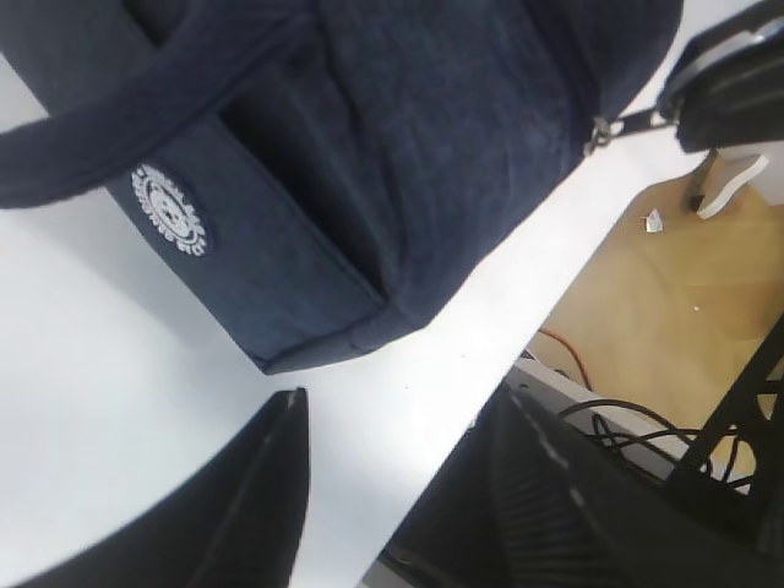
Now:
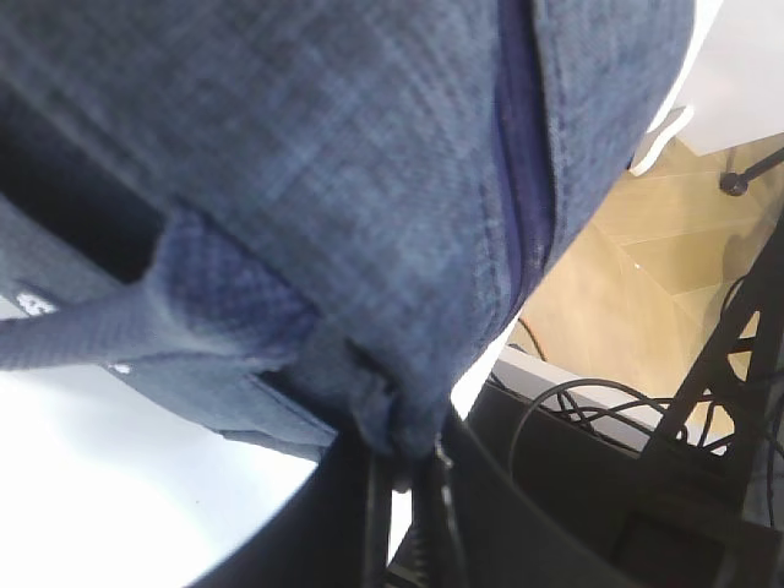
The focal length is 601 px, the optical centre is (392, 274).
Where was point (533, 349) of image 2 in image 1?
[580, 378]
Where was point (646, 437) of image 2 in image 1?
[671, 467]
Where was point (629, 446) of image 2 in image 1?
[654, 475]
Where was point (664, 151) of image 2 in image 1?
[735, 197]
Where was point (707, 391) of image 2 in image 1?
[733, 426]
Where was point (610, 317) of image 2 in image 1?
[663, 357]
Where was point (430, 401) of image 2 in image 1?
moved
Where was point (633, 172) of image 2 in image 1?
[701, 215]
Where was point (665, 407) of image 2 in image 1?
[692, 438]
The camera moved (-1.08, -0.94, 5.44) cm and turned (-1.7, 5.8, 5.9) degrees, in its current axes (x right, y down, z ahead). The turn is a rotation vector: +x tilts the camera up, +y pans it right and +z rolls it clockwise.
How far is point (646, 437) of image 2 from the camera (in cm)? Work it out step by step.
Same point in image 1: (671, 467)
Lens distortion: small
With the camera's turn undone = (671, 467) rotated by (1.7, -5.8, -5.9) degrees = (615, 415)
Shift in x = 615 − 646 = -31 px
Pixels from centre = 615 − 392 = 223 px
Depth = (focal length × move right − pixels from centre × move ahead) ÷ shift = (601 × (-1.08) − 223 × 5.44) ÷ (-31) = (-649.08 − 1213.12) ÷ (-31) = -1862.2 ÷ (-31) = 60.1 cm
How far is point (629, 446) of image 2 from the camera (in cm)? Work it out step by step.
Same point in image 1: (654, 475)
Lens distortion: small
With the camera's turn undone = (654, 475) rotated by (1.7, -5.8, -5.9) degrees = (600, 425)
Shift in x = 600 − 629 = -29 px
Pixels from centre = 600 − 392 = 208 px
Depth = (focal length × move right − pixels from centre × move ahead) ÷ shift = (601 × (-1.08) − 208 × 5.44) ÷ (-29) = (-649.08 − 1131.52) ÷ (-29) = -1780.6 ÷ (-29) = 61.4 cm
